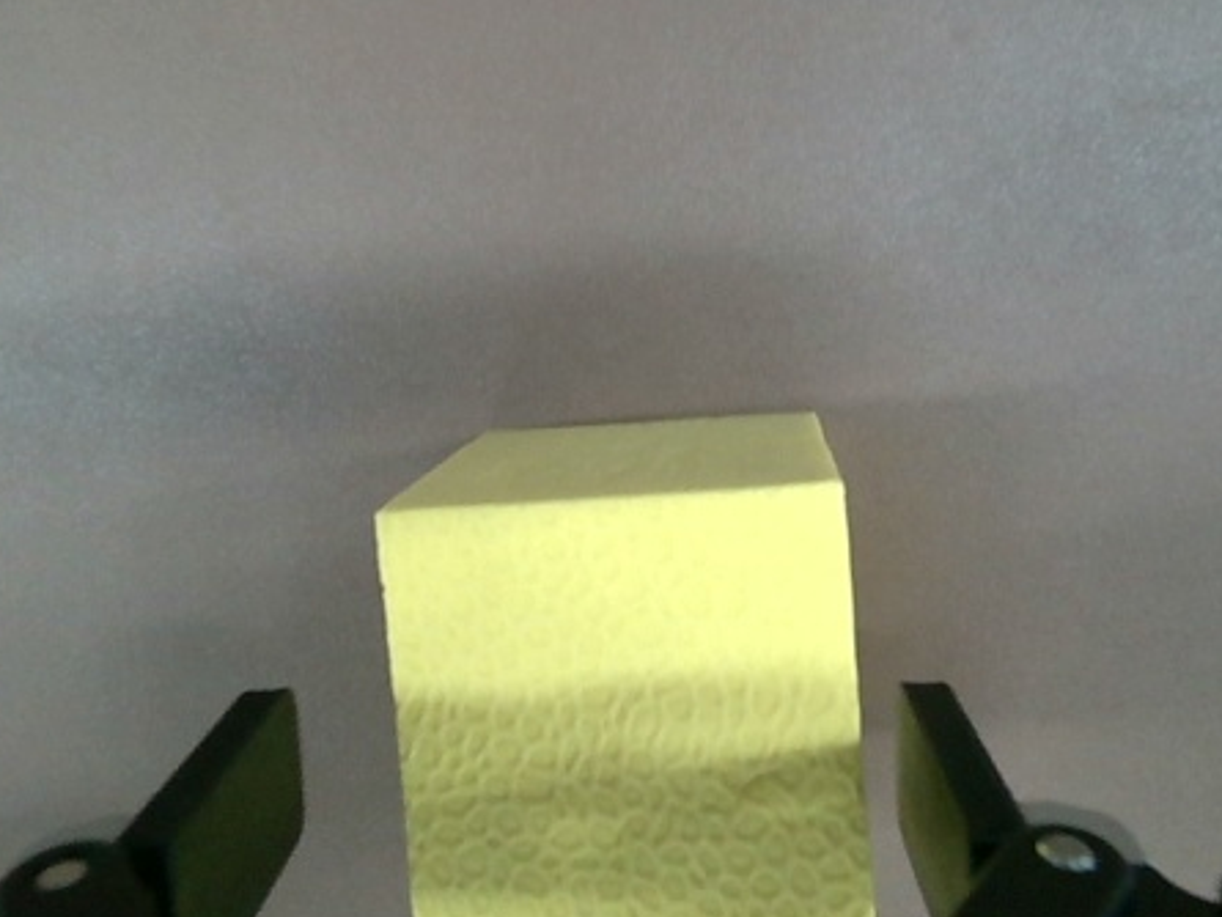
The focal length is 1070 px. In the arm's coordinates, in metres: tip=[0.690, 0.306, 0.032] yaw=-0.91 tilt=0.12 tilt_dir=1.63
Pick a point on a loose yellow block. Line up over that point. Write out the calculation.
Loose yellow block: pixel (624, 748)
Where the gripper would land: (598, 710)
Gap right in the picture ≈ 0.008 m
Gap up in the picture ≈ 0.007 m (measured in the arm's xy plane; from this camera angle, the point appears below the landing spot)
Picture right, in the arm's axes = (cos(yaw), sin(yaw)) = (cos(-0.91), sin(-0.91)) = (0.614, -0.790)
Picture up, in the arm's axes = (-sin(yaw), cos(yaw)) = (0.790, 0.614)
Move = gap right × picture right + gap up × picture up = 0.008 × (0.614, -0.790) + 0.007 × (0.790, 0.614) = (0.010, -0.002) m
New position = tip + move = (0.690, 0.306) + (0.010, -0.002) = (0.700, 0.304) m
Distance to move = √(0.010² + (-0.002)²) = 0.010 m
Lined up to begin with (within 0.02 m)? 0.010 < 0.02, so yes
